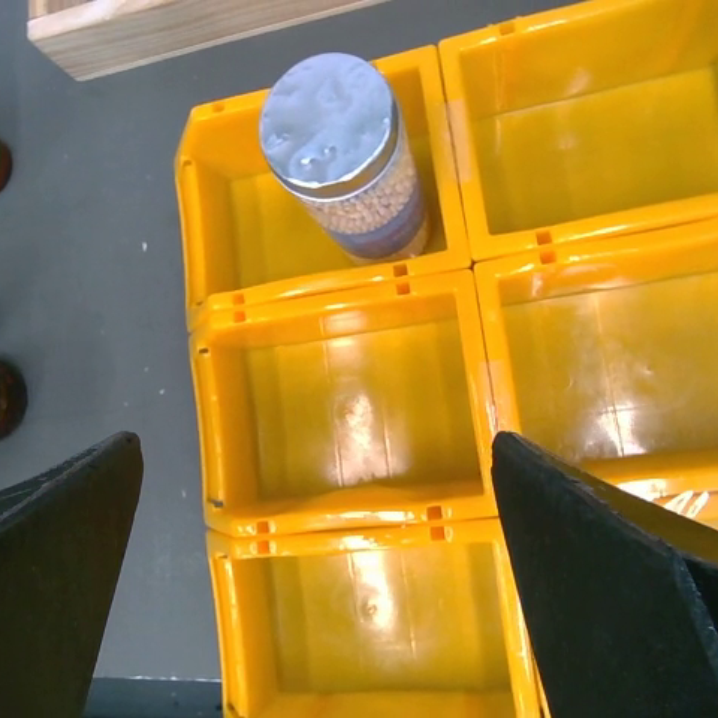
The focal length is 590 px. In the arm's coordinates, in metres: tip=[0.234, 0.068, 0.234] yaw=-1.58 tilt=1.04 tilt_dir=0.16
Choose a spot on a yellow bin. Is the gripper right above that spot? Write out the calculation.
Yellow bin: pixel (608, 115)
Going straight down, the gripper lands at: (416, 448)
Offset right in the picture ≈ 0.119 m
Offset up in the picture ≈ 0.197 m
Picture right, in the arm's axes = (cos(yaw), sin(yaw)) = (cos(-1.58), sin(-1.58)) = (-0.009, -1.000)
Picture up, in the arm's axes = (-sin(yaw), cos(yaw)) = (1.000, -0.009)
Move = offset right × picture right + offset up × picture up = 0.119 × (-0.009, -1.000) + 0.197 × (1.000, -0.009) = (0.196, -0.121) m
Target = tip + move = (0.234, 0.068) + (0.196, -0.121) = (0.430, -0.053) m
Distance to move = √(0.196² + (-0.121)²) = 0.230 m
Lined up (within 0.02 m)? 0.230 ≥ 0.02, so no
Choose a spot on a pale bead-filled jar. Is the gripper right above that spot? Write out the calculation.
Pale bead-filled jar: pixel (335, 145)
Going straight down, the gripper lands at: (416, 448)
Offset right in the picture ≈ -0.011 m
Offset up in the picture ≈ 0.117 m
Picture right, in the arm's axes = (cos(yaw), sin(yaw)) = (cos(-1.58), sin(-1.58)) = (-0.009, -1.000)
Picture up, in the arm's axes = (-sin(yaw), cos(yaw)) = (1.000, -0.009)
Move = offset right × picture right + offset up × picture up = -0.011 × (-0.009, -1.000) + 0.117 × (1.000, -0.009) = (0.117, 0.010) m
Target = tip + move = (0.234, 0.068) + (0.117, 0.010) = (0.351, 0.078) m
Distance to move = √(0.117² + 0.010²) = 0.117 m
Lined up (within 0.02 m)? 0.117 ≥ 0.02, so no
